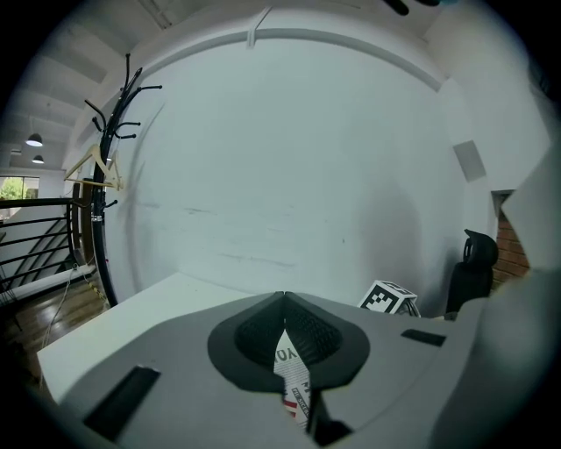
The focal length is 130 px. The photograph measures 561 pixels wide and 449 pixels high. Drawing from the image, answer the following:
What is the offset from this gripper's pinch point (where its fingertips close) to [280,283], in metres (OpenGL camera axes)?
(-0.013, -0.158, -0.349)

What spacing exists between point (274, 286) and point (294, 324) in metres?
0.404

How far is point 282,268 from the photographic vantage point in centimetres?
45.4

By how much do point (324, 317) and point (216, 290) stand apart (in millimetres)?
496

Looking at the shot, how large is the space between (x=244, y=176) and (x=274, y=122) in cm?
23.4

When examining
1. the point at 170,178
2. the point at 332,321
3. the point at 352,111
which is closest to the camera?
the point at 332,321

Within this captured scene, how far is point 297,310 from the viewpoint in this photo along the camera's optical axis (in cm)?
8.5

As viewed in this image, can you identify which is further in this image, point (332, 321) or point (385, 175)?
point (385, 175)

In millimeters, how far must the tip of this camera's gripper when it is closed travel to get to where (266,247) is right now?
349

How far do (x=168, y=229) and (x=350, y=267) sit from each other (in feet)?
2.498

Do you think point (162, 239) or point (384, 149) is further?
point (162, 239)

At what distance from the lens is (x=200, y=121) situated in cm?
43.1

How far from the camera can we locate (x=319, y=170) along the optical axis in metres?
0.420

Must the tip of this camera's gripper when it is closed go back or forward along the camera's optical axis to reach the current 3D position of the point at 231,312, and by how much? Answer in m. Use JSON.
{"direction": "back", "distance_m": 0.038}

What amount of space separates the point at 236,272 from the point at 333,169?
50.8cm

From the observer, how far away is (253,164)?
17.01 inches

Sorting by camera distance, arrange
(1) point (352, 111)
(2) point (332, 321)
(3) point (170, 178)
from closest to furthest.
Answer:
(2) point (332, 321) → (1) point (352, 111) → (3) point (170, 178)

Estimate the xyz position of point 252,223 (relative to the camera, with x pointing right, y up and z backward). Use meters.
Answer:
(-0.102, 0.008, -0.449)

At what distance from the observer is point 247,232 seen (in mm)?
453

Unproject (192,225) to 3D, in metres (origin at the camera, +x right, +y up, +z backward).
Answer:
(-0.358, -0.001, -0.469)

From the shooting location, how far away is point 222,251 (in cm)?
46.6

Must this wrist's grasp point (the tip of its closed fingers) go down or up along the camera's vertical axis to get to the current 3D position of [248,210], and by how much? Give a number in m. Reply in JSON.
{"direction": "up", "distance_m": 0.107}

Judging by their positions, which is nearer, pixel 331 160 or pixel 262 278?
pixel 331 160

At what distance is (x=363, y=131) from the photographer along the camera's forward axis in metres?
0.395

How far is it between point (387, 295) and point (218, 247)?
506 millimetres

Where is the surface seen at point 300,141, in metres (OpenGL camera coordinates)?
(0.062, 0.293, -0.415)

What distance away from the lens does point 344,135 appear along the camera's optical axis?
40.2 cm
